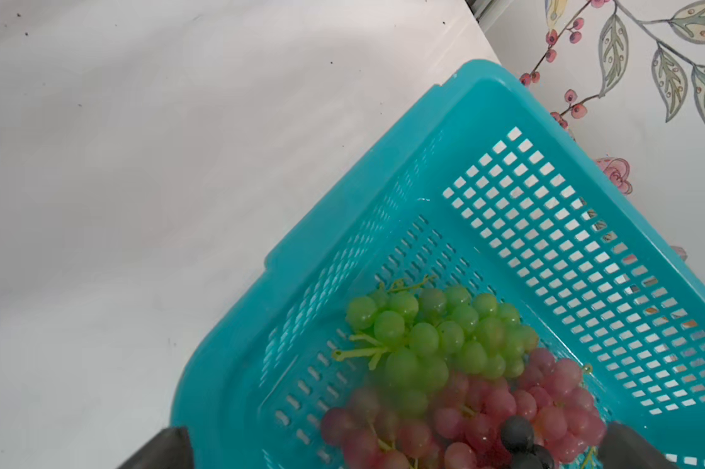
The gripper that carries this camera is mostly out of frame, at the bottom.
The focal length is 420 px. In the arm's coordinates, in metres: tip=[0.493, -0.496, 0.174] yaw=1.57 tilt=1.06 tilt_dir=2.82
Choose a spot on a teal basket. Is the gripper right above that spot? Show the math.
Teal basket: pixel (477, 202)
Where the gripper would land: (245, 459)
Error right in the picture ≈ 0.134 m
Error up in the picture ≈ 0.159 m
Picture right, in the arm's axes = (cos(yaw), sin(yaw)) = (cos(1.57), sin(1.57)) = (0.001, 1.000)
Picture up, in the arm's axes = (-sin(yaw), cos(yaw)) = (-1.000, 0.001)
Move = error right × picture right + error up × picture up = 0.134 × (0.001, 1.000) + 0.159 × (-1.000, 0.001) = (-0.159, 0.134) m
New position = tip + move = (0.493, -0.496) + (-0.159, 0.134) = (0.334, -0.362) m
Distance to move = √((-0.159)² + 0.134²) = 0.208 m
Lined up (within 0.02 m)? 0.208 ≥ 0.02, so no
